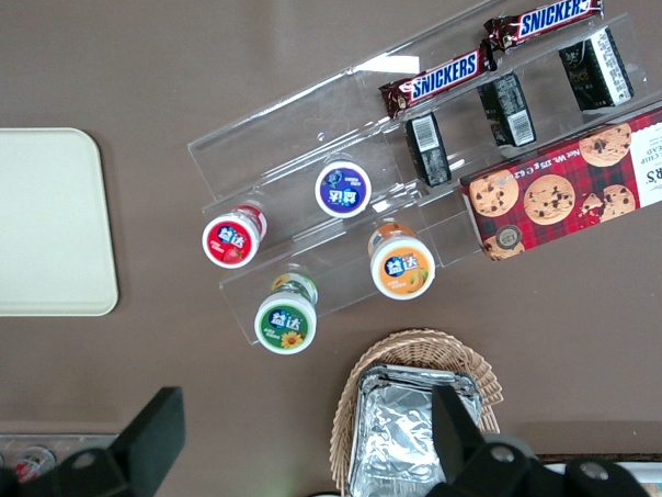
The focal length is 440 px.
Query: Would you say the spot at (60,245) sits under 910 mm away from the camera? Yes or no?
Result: Yes.
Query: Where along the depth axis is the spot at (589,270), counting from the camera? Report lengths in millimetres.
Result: 593 mm.
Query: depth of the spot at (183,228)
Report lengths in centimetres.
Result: 59.3 cm.
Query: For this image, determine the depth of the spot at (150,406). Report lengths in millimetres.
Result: 128 mm.
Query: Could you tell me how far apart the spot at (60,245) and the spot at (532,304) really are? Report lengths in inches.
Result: 25.8 in.
